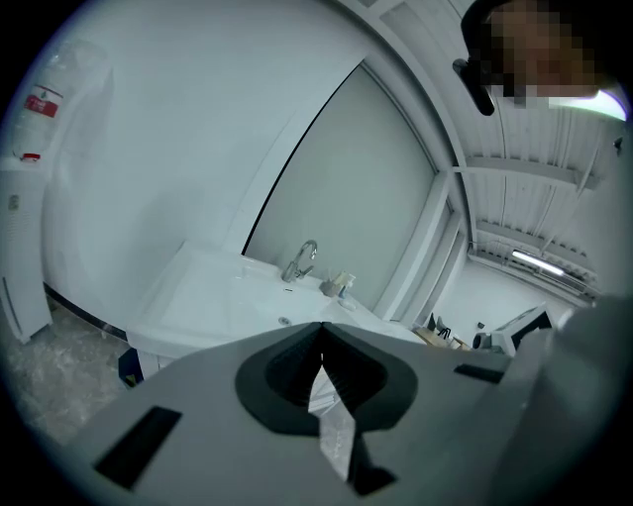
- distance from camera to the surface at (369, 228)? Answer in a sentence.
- Looking through the camera, the surface at (369, 228) is about 1.222m away.
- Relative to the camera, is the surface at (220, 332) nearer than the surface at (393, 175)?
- yes
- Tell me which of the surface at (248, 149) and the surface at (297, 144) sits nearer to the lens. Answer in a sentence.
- In the comparison between the surface at (248, 149) and the surface at (297, 144), the closer to the camera is the surface at (248, 149).
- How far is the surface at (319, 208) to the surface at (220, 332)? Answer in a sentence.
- Going straight from the surface at (319, 208) to the surface at (220, 332) covers 0.856m.
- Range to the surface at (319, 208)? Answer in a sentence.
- The distance between the camera and the surface at (319, 208) comes out to 0.955m.
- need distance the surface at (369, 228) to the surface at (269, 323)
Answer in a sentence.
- A straight line from the surface at (369, 228) to the surface at (269, 323) would be 1.042m long.
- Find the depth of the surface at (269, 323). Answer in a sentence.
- The z-distance from the camera to the surface at (269, 323) is 0.612m.
